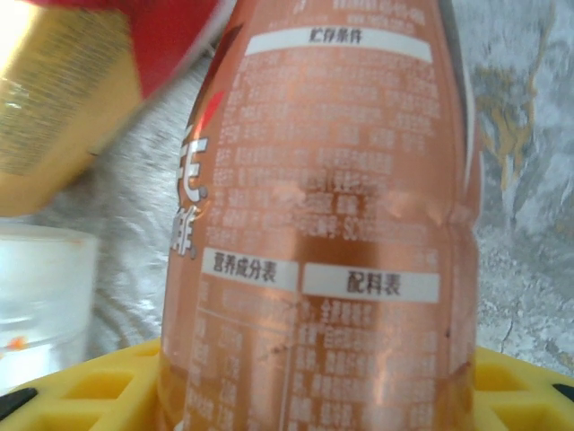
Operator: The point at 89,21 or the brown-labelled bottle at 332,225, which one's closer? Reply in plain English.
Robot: In the depth comparison of the brown-labelled bottle at 332,225 and the point at 89,21, the closer one is the brown-labelled bottle at 332,225.
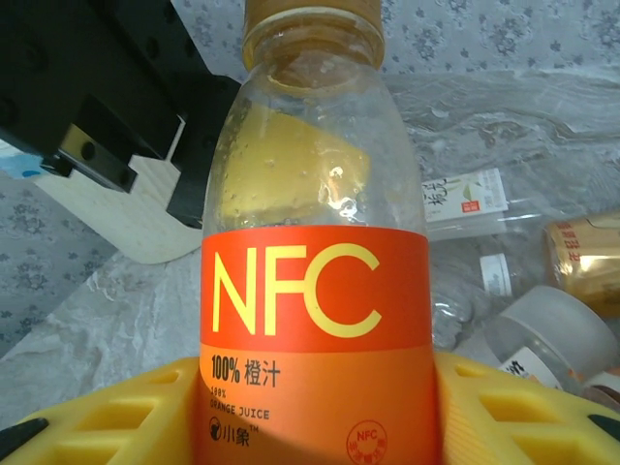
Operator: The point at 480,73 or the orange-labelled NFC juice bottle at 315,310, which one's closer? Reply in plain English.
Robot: In the depth comparison of the orange-labelled NFC juice bottle at 315,310 and the point at 480,73, the closer one is the orange-labelled NFC juice bottle at 315,310.
